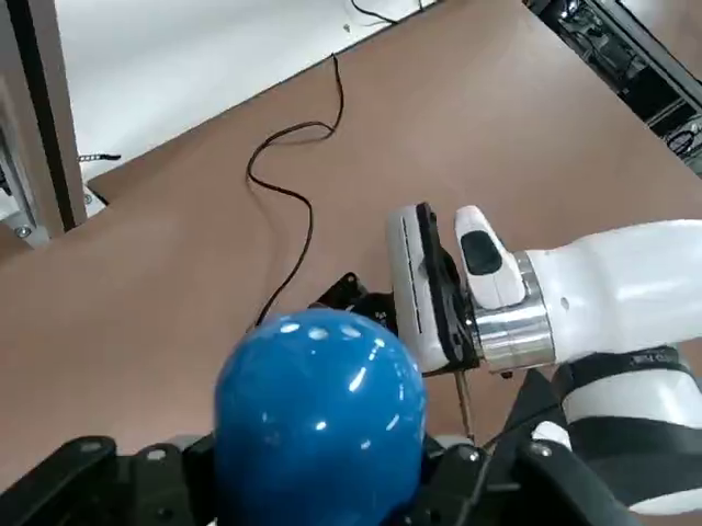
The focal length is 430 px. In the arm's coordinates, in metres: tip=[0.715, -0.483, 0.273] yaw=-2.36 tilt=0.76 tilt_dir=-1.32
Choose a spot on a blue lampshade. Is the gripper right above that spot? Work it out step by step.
Blue lampshade: at (319, 401)
Going straight down, the gripper lands at: (330, 406)
Gap right in the picture ≈ -0.024 m
Gap up in the picture ≈ -0.010 m
Picture right, in the arm's axes = (cos(yaw), sin(yaw)) = (cos(-2.36), sin(-2.36)) = (-0.710, -0.704)
Picture up, in the arm's axes = (-sin(yaw), cos(yaw)) = (0.704, -0.710)
Move = gap right × picture right + gap up × picture up = -0.024 × (-0.710, -0.704) + (-0.010) × (0.704, -0.710) = (0.010, 0.024) m
New position = tip + move = (0.715, -0.483) + (0.010, 0.024) = (0.725, -0.459) m
Distance to move = √(0.010² + 0.024²) = 0.026 m
Lined up (within 0.02 m)? 0.026 ≥ 0.02, so no
